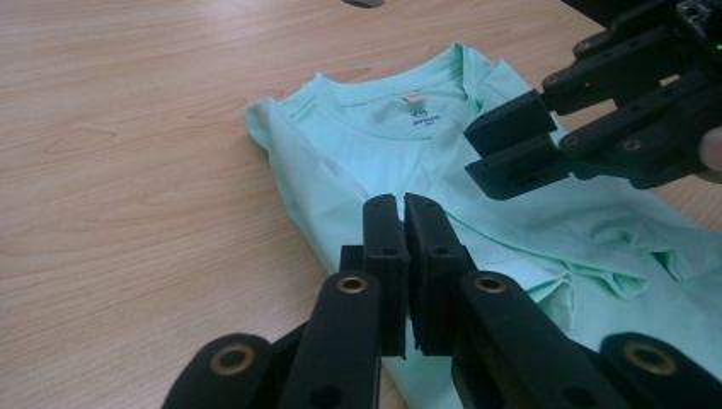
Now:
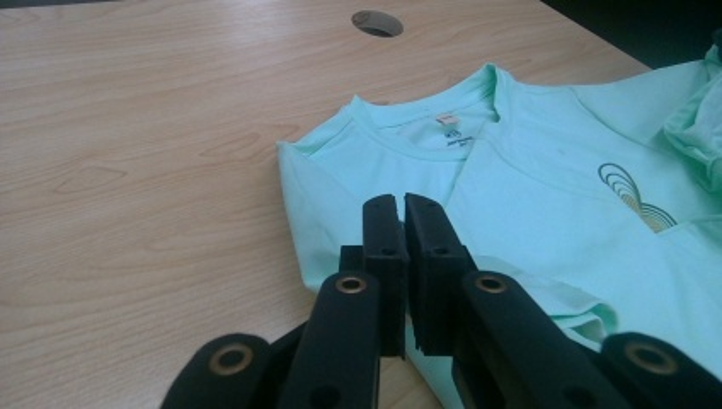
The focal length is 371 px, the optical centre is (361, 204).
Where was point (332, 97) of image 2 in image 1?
[317, 64]
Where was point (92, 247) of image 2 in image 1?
[87, 202]
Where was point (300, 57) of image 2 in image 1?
[284, 26]
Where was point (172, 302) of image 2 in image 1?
[168, 250]
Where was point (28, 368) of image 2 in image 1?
[33, 309]
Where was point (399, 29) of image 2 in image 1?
[380, 2]
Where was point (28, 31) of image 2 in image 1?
out of view
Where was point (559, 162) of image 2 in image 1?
hidden
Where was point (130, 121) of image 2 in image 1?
[117, 86]
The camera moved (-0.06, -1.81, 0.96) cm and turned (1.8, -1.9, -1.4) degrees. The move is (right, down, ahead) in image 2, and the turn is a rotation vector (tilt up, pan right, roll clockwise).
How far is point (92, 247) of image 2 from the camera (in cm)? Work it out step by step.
Same point in image 1: (87, 202)
Lens distortion: small
Without the rotation = (87, 202) rotated by (-1.8, 1.9, 1.4) degrees = (106, 207)
Parallax in y = 207 - 247 = -40 px
Pixels from centre = 207 - 204 = 3 px
Depth = (focal length * move down - pixels from centre * move ahead) / parallax = (371 * (-1.81) - 3 * 0.96) / (-40) = (-671.51 - 2.88) / (-40) = -674.39 / (-40) = 16.9 cm
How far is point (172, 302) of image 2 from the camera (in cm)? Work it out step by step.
Same point in image 1: (168, 250)
Lens distortion: small
Without the rotation = (168, 250) rotated by (-1.8, 1.9, 1.4) degrees = (181, 256)
Parallax in y = 256 - 302 = -46 px
Pixels from centre = 256 - 204 = 52 px
Depth = (focal length * move down - pixels from centre * move ahead) / parallax = (371 * (-1.81) - 52 * 0.96) / (-46) = (-671.51 - 49.92) / (-46) = -721.43 / (-46) = 15.7 cm
